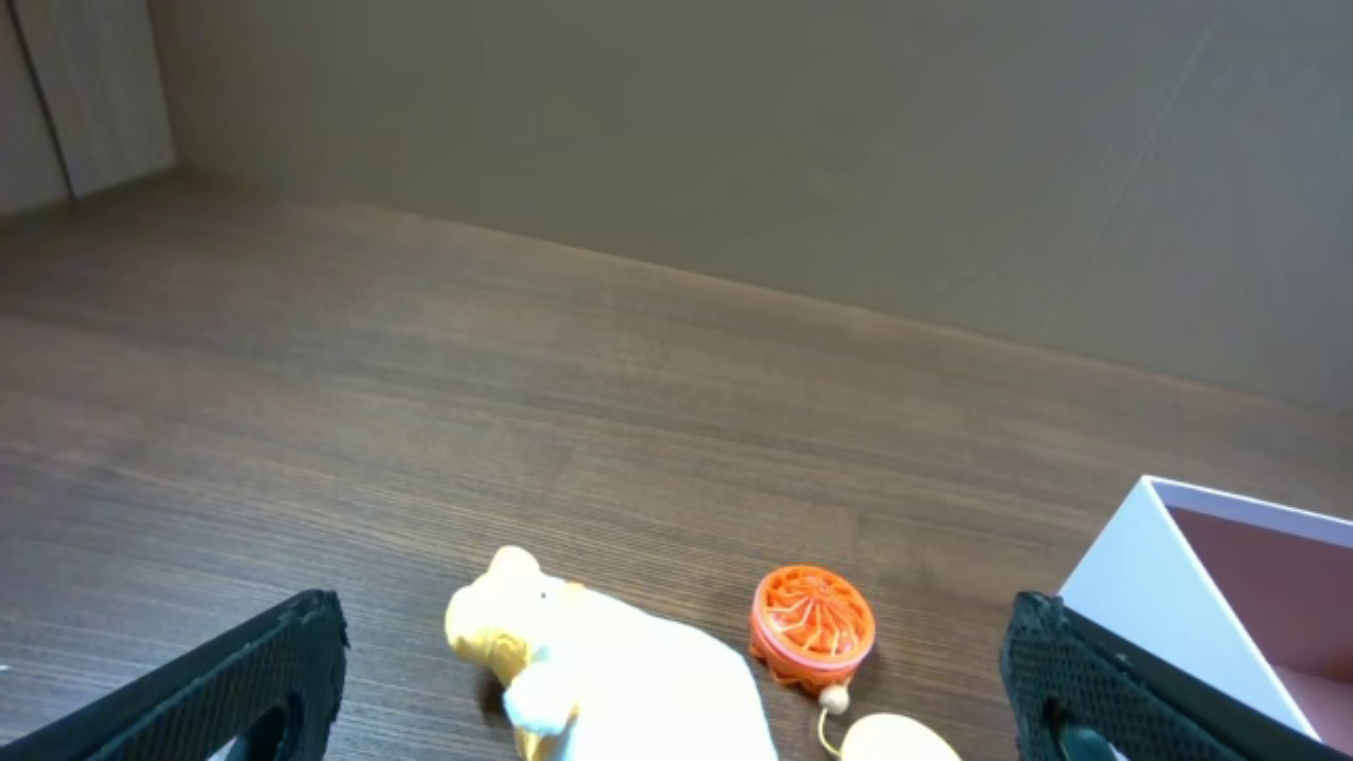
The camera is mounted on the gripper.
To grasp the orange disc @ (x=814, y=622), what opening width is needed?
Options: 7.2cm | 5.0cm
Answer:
5.0cm
